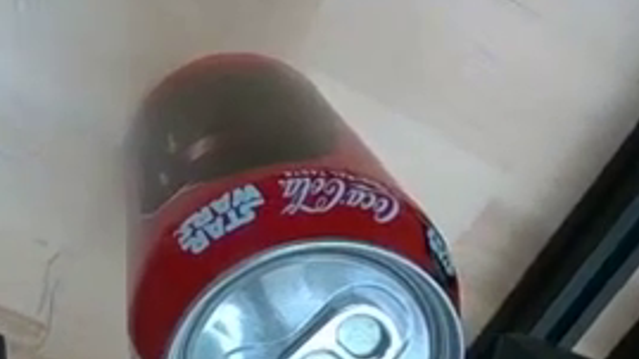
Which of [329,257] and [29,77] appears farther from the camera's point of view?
[29,77]

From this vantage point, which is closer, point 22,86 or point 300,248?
point 300,248

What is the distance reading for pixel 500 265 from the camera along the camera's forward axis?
0.29m

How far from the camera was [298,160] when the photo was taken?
151 mm

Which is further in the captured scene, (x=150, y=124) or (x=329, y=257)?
(x=150, y=124)

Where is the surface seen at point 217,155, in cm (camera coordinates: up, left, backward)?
(0.5, 2.2, -16.2)

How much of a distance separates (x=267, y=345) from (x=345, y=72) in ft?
0.43

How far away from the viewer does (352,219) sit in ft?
0.45

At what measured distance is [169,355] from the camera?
0.426 feet

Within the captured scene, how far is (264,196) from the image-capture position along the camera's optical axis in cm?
13.8

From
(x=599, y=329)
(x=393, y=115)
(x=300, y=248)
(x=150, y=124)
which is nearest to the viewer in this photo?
(x=300, y=248)

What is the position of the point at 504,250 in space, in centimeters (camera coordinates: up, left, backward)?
(-2.6, -6.4, -28.6)

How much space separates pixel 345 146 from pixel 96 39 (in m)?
0.10

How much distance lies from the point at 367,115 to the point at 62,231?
0.347 feet

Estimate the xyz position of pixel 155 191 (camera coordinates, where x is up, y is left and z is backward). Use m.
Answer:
(-0.003, 0.036, -0.167)

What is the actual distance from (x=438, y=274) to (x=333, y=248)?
2.1cm

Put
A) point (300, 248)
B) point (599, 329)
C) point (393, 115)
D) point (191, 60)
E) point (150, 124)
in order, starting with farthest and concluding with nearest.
point (599, 329), point (393, 115), point (191, 60), point (150, 124), point (300, 248)

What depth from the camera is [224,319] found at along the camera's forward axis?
0.13 meters

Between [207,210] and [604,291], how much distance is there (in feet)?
0.61

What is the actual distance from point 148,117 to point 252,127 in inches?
2.34

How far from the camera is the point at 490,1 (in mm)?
252

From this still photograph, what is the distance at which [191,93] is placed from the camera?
210 mm

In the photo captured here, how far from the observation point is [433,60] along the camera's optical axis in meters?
0.25
